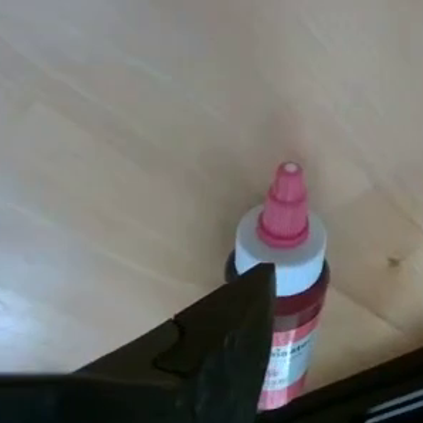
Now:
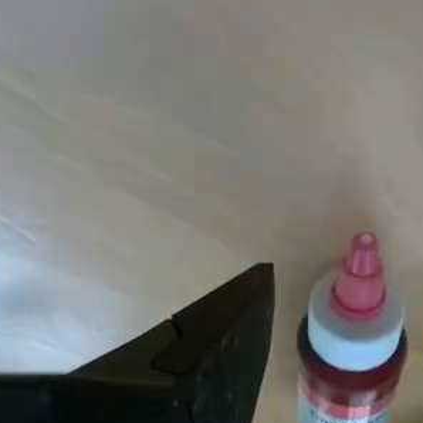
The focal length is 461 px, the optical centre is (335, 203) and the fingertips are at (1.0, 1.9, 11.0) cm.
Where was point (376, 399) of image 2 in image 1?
[299, 325]
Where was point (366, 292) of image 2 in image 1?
[290, 219]
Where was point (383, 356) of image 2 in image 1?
[307, 283]
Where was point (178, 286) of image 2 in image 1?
[101, 212]
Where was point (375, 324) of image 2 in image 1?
[298, 251]
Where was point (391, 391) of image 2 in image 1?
[314, 318]
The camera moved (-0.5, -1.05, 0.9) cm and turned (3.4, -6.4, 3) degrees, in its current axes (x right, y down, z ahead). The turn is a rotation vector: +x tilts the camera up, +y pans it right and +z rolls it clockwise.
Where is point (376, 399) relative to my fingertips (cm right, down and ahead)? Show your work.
Same point in image 1: (299, 325)
Lens distortion: small
Without the rotation = (299, 325) rotated by (-3.4, 6.4, -3) degrees = (358, 355)
Disparity in y = 355 - 399 = -44 px
Pixels from centre = 355 - 203 = 152 px
Depth = (focal length * move down - pixels from centre * move ahead) / disparity = (461 * (-1.05) - 152 * 0.9) / (-44) = (-484.05 - 136.8) / (-44) = -620.85 / (-44) = 14.1 cm
Right of the camera = (x - centre x) * depth / focal length = (376 - 335) * 14.1 / 461 = 1.3 cm
Down from the camera = (y - centre y) * depth / focal length = (399 - 203) * 14.1 / 461 = 6.0 cm
From the fingertips = (right, down, depth) - fingertips = (1.3, 6.0, 14.1) - (1.0, 1.9, 11.0) = (0.3, 4.1, 3.1) cm
Between the fingers? no
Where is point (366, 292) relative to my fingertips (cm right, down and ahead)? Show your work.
Same point in image 1: (290, 219)
Lens distortion: small
Without the rotation = (290, 219) rotated by (-3.4, 6.4, -3) degrees = (343, 247)
Disparity in y = 247 - 292 = -45 px
Pixels from centre = 247 - 203 = 44 px
Depth = (focal length * move down - pixels from centre * move ahead) / disparity = (461 * (-1.05) - 44 * 0.9) / (-45) = (-484.05 - 39.6) / (-45) = -523.65 / (-45) = 11.6 cm
Right of the camera = (x - centre x) * depth / focal length = (366 - 335) * 11.6 / 461 = 0.8 cm
Down from the camera = (y - centre y) * depth / focal length = (292 - 203) * 11.6 / 461 = 2.2 cm
From the fingertips = (right, down, depth) - fingertips = (0.8, 2.2, 11.6) - (1.0, 1.9, 11.0) = (-0.2, 0.3, 0.6) cm
Between the fingers? yes
